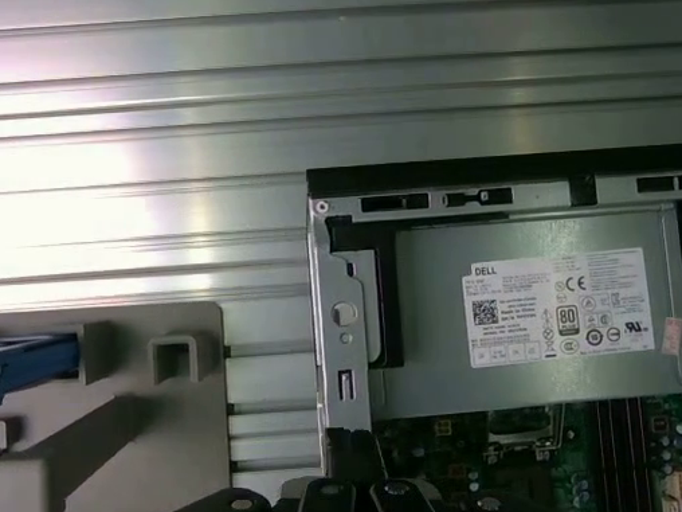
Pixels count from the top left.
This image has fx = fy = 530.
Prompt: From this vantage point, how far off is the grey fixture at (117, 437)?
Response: It's 12.8 in away.

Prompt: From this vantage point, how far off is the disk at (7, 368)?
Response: It's 9.6 in away.

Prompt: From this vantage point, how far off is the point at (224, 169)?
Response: It's 14.8 in away.

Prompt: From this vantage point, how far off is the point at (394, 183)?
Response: It's 8.3 in away.

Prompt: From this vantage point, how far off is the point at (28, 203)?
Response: It's 14.4 in away.

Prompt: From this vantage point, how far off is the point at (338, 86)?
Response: It's 15.1 in away.

